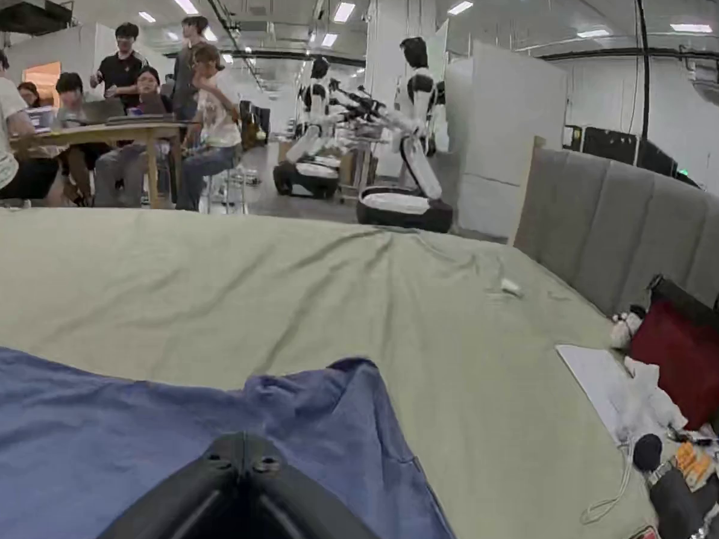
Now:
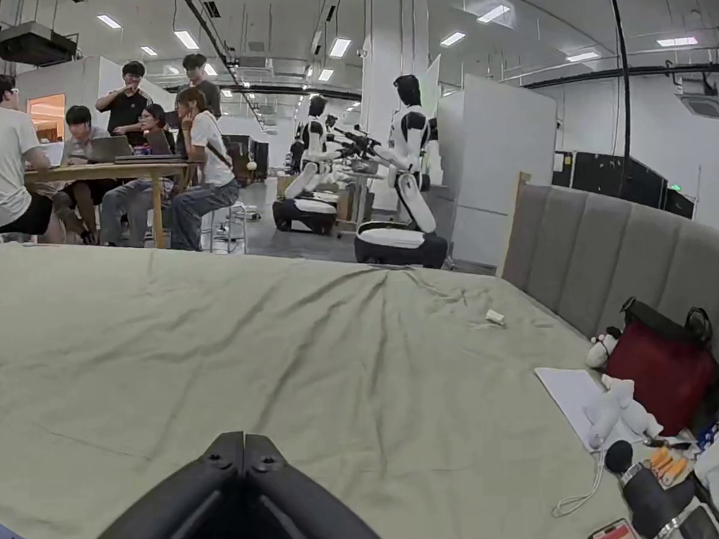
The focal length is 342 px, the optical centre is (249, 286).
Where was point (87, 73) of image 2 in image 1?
[82, 40]
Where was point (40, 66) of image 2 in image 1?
[35, 35]
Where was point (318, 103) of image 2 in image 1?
[320, 65]
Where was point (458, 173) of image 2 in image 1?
[466, 141]
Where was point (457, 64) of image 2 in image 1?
[464, 33]
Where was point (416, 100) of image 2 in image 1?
[423, 63]
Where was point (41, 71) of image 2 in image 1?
[36, 40]
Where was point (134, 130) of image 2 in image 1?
[129, 93]
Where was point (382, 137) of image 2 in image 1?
[387, 99]
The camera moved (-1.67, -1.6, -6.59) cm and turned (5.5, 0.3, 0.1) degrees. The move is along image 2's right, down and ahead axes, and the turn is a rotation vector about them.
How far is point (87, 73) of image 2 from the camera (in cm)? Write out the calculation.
Same point in image 1: (82, 40)
Lens distortion: too large to triangulate
Depth by eye ≈ 563.3 cm
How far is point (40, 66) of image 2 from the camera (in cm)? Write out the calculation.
Same point in image 1: (35, 35)
Lens distortion: too large to triangulate
Depth by eye ≈ 556.3 cm
